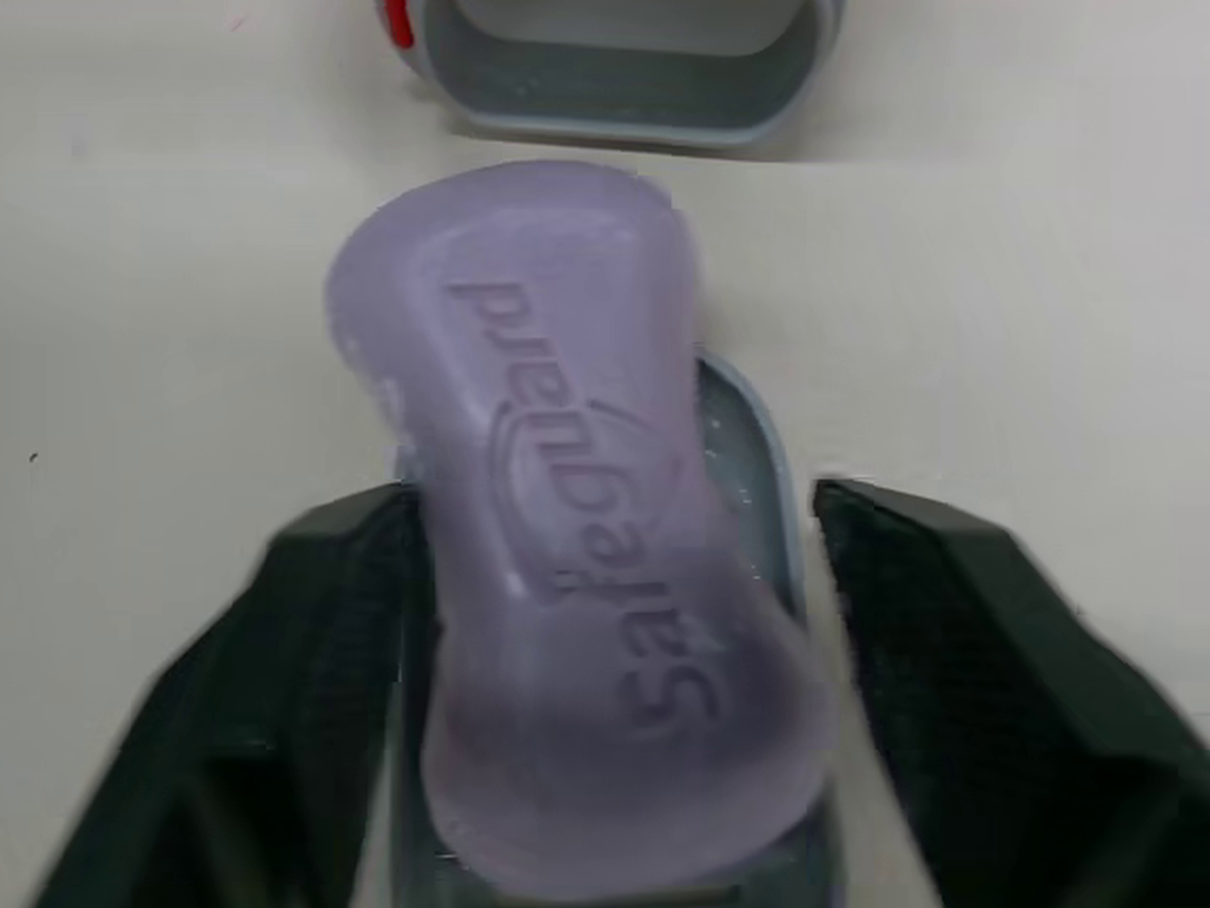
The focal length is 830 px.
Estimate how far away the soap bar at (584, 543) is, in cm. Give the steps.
Actual size ≈ 8.3 cm
Endpoints: (506, 166), (656, 887)
Size in pixels = √((656 − 506)² + (887 − 166)²) = 736 px
Distance from the camera = focal length × actual size / size in pixels = 830 × 8.3 / 736 = 9.4 cm
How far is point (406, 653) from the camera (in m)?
0.101
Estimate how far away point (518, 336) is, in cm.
9.4
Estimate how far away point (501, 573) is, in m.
0.087
